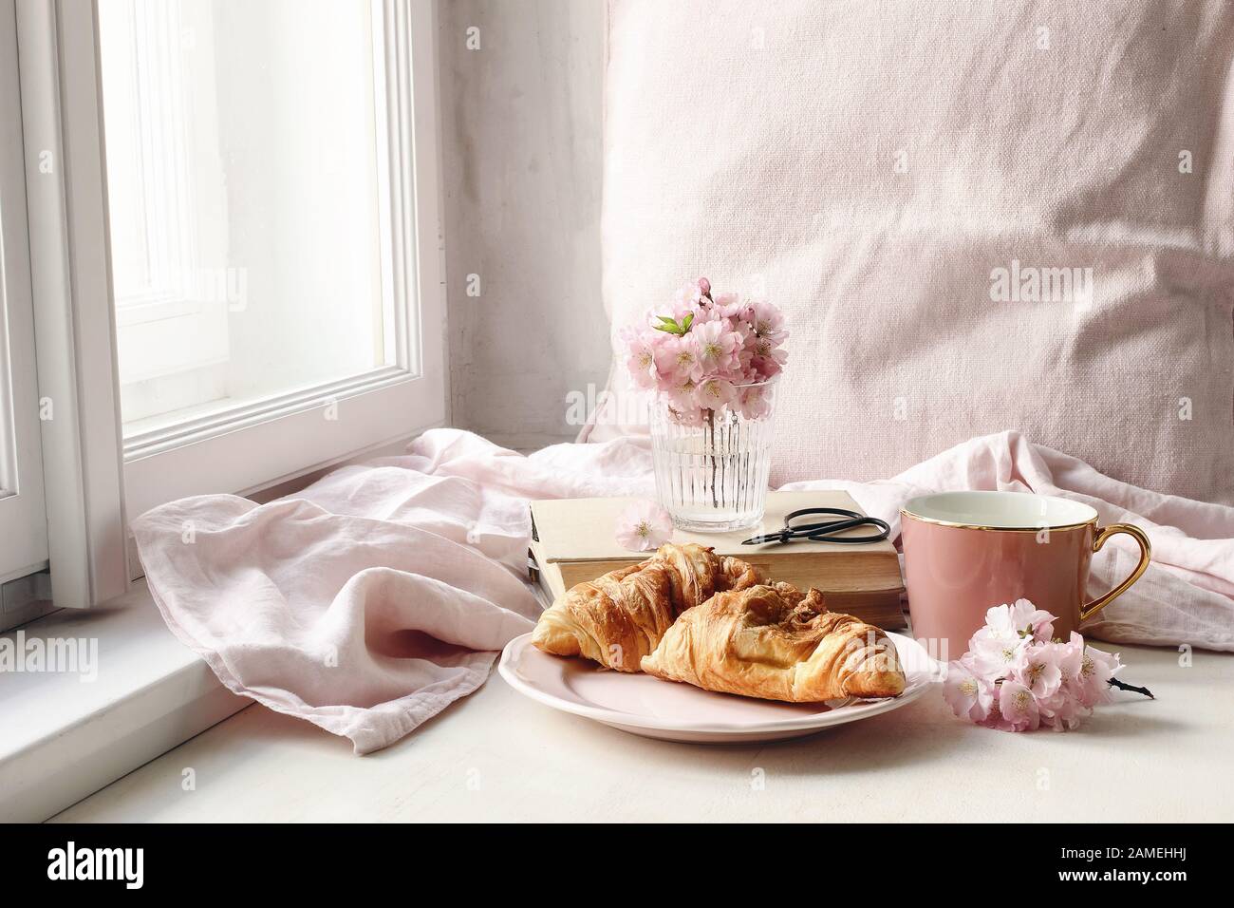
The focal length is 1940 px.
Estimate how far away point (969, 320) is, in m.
1.241
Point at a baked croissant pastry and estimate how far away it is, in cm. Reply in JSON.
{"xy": [776, 648], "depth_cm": 91.0}
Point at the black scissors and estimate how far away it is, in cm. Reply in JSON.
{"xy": [823, 528], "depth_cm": 108.0}
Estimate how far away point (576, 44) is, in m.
1.436
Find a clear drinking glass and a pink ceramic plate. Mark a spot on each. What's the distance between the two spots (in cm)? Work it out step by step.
Clear drinking glass: pixel (715, 463), depth ≈ 109.5 cm
Pink ceramic plate: pixel (686, 699), depth ≈ 93.3 cm
Offset across the image ≈ 11.5 cm
Depth offset = 109.5 − 93.3 = 16.2 cm
Straight-line distance = √(offset across the image² + depth offset²) = √(11.5² + 16.2²) = 19.9 cm
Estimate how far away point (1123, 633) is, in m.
1.056
